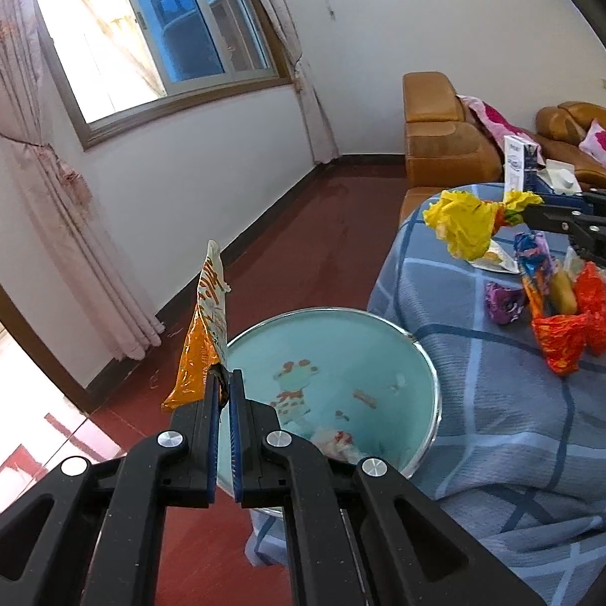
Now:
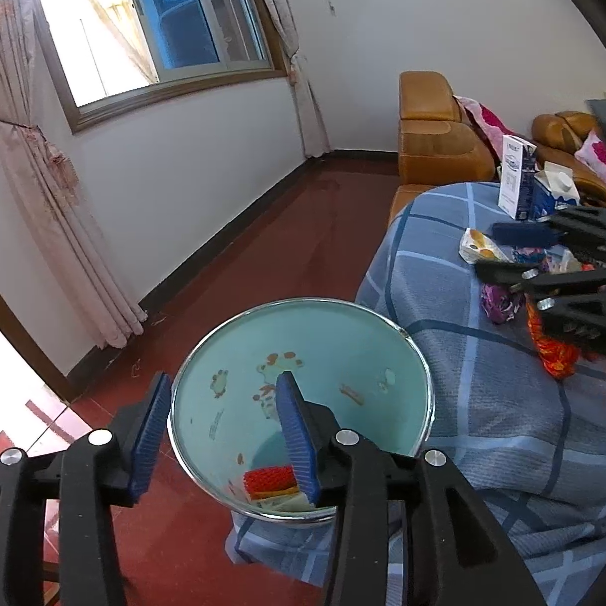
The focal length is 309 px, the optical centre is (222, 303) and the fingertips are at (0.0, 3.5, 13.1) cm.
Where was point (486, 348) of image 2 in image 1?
[490, 349]
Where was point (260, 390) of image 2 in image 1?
[277, 397]
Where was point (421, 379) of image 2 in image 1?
[428, 381]
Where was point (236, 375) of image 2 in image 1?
[253, 384]
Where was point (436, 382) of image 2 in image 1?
[443, 383]
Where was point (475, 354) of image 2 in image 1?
[480, 356]
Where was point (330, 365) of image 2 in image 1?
[344, 371]
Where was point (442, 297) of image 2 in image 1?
[447, 301]
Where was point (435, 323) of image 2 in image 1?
[441, 327]
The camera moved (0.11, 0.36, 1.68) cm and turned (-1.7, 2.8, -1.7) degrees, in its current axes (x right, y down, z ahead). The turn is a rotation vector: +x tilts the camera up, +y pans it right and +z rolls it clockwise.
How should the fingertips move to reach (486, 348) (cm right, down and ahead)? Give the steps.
Match in image 1: (490, 349)
Lens distortion: too large to triangulate
Depth by eye ≈ 18.8 cm
Right of the camera ≈ 22.4 cm
Down from the camera ≈ 3.8 cm
From the fingertips = (right, down, depth) - fingertips = (22.4, 3.8, 18.8) - (0.0, 3.5, 13.1) = (22.4, 0.3, 5.7) cm
Between the fingers? no
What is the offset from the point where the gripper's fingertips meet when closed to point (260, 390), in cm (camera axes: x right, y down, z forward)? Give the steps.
Match in image 1: (277, 397)
Lens distortion: small
Without the rotation = (277, 397) rotated by (1.7, -2.8, 1.7) degrees = (259, 388)
Disparity in y = 388 - 390 = -2 px, too small to triangulate
Depth by eye ≈ 38.1 cm
Right of the camera ≈ 4.8 cm
Down from the camera ≈ 11.0 cm
From the fingertips = (right, down, depth) - fingertips = (4.8, 11.0, 38.1) - (0.0, 3.5, 13.1) = (4.8, 7.5, 25.0) cm
Between the fingers? no
